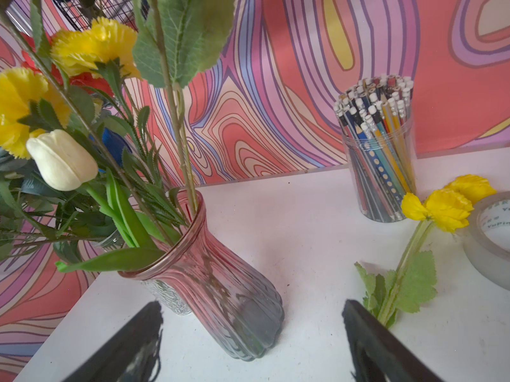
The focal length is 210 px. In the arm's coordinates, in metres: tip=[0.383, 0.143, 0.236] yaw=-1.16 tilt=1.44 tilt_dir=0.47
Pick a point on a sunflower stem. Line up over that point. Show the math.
Sunflower stem: pixel (44, 70)
Where the gripper would land: below the image
Error right in the image ≈ -0.131 m
Error up in the image ≈ 0.148 m
Image right, in the arm's axes = (cos(yaw), sin(yaw)) = (cos(-1.16), sin(-1.16)) = (0.399, -0.917)
Image up, in the arm's axes = (-sin(yaw), cos(yaw)) = (0.917, 0.399)
Move = error right · image right + error up · image up = -0.131 · (0.399, -0.917) + 0.148 · (0.917, 0.399) = (0.083, 0.179) m
New position = tip + move = (0.383, 0.143) + (0.083, 0.179) = (0.466, 0.322) m
Distance to move = √(0.083² + 0.179²) = 0.197 m
Lined up to begin with (within 0.02 m)? 0.197 ≥ 0.02, so no
